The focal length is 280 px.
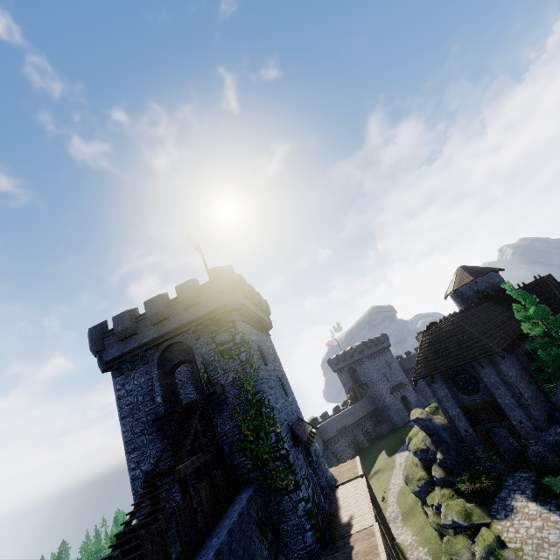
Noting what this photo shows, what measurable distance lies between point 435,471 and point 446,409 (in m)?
4.62

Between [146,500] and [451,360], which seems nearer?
[146,500]

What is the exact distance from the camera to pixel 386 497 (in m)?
30.2

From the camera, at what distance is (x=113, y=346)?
1973 centimetres

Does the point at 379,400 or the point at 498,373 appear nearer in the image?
the point at 498,373

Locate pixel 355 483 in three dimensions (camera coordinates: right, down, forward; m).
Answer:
(5.66, 15.20, 20.92)

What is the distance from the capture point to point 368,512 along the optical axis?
1611 cm

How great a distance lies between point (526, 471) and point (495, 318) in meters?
11.5

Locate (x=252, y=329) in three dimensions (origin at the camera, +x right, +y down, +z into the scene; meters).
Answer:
(-2.15, 3.86, 21.86)

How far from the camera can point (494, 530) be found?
52.2ft

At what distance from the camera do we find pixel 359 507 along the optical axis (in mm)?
17188

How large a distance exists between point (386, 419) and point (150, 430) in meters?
52.1

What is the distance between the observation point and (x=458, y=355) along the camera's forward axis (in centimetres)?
2125

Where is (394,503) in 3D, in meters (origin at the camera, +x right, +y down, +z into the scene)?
(11.33, 22.18, 27.78)

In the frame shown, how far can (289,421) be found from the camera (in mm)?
19547

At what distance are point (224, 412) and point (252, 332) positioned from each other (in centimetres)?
593

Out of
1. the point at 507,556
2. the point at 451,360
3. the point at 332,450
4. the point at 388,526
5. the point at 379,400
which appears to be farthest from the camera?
the point at 379,400

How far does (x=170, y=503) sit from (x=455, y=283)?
33.7 m

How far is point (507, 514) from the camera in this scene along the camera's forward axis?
16.3m

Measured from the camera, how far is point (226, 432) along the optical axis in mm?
16922

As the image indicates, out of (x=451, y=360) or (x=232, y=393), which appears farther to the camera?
(x=451, y=360)

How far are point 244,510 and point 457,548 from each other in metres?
13.8

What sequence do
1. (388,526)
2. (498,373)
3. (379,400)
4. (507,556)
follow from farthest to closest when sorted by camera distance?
(379,400)
(388,526)
(498,373)
(507,556)
